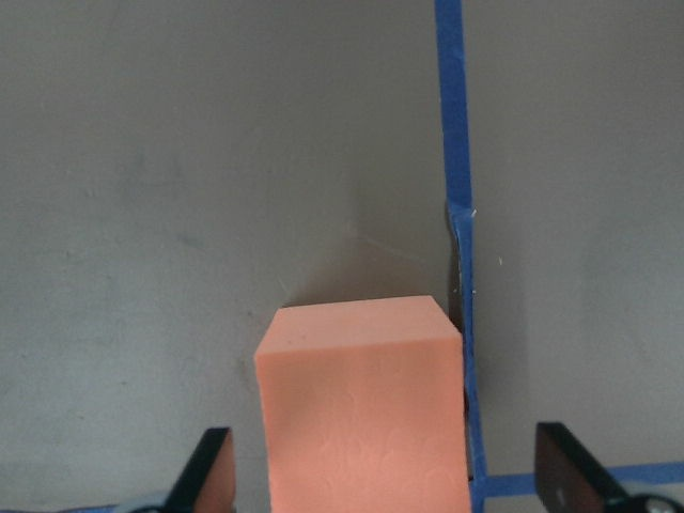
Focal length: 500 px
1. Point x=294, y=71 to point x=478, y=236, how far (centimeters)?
About 9.6 cm, straight-line.
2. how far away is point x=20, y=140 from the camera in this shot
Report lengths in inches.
About 7.6 in from the camera.
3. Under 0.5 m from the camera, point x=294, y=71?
yes
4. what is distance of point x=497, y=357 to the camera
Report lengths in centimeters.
I'd say 20.4 cm.
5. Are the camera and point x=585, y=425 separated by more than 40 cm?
no
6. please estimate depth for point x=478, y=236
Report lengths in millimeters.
Maybe 197 mm.
